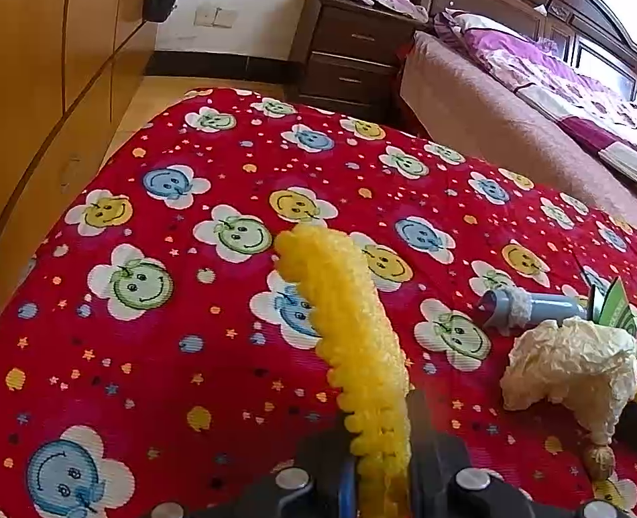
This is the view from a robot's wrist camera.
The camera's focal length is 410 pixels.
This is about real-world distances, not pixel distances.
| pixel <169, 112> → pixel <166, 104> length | 1411 mm. |
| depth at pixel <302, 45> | 1552 mm. |
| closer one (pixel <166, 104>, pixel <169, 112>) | Pixel <169, 112>. |
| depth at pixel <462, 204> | 279 mm. |
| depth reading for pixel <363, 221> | 235 mm. |
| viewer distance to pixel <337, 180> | 261 mm. |
